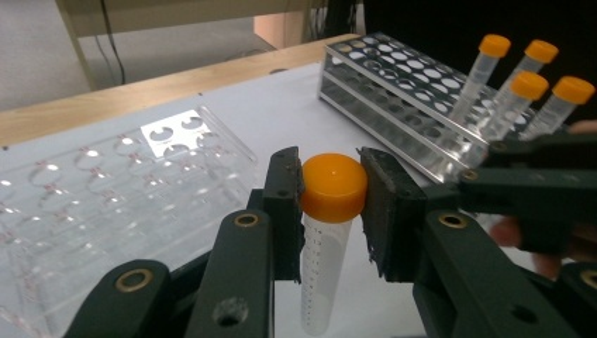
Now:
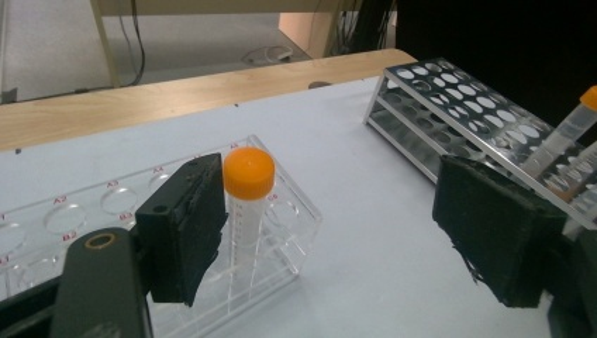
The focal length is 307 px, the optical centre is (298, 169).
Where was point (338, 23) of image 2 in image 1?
[311, 21]
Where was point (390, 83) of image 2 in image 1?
[335, 59]
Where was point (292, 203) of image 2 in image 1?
[233, 151]
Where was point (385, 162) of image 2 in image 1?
[336, 128]
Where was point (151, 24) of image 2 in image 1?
[128, 41]
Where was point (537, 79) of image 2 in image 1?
hidden
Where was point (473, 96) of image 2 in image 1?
[404, 60]
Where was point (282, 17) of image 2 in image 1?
[256, 21]
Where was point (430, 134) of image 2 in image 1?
[370, 98]
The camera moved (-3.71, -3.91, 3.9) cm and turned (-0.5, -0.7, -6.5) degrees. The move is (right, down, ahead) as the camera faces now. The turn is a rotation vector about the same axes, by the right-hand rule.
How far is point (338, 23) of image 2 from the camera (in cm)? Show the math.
Same point in image 1: (311, 21)
Lens distortion: small
Without the rotation = (311, 21) rotated by (0.5, 0.7, 6.5) degrees = (332, 20)
Parallax in x = 332 - 338 = -6 px, too small to triangulate
Depth ≈ 169.1 cm
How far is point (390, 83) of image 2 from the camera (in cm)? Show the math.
Same point in image 1: (335, 59)
Lens distortion: small
Without the rotation = (335, 59) rotated by (0.5, 0.7, 6.5) degrees = (351, 61)
Parallax in x = 351 - 390 = -39 px
Pixels from centre = 351 - 298 = 53 px
Depth = (focal length * move right - pixels from centre * move ahead) / parallax = (307 * (-3.71) - 53 * 3.9) / (-39) = (-1138.97 - 206.7) / (-39) = -1345.67 / (-39) = 34.5 cm
